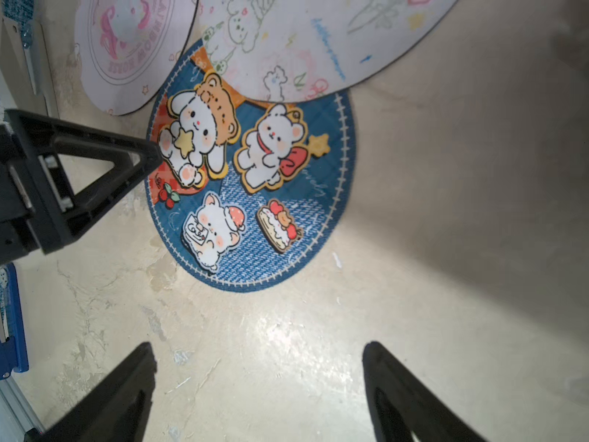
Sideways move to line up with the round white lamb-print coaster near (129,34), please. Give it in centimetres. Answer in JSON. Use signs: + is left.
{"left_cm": 12.5}

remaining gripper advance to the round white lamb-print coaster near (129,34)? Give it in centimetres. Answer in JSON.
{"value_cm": 22.0}

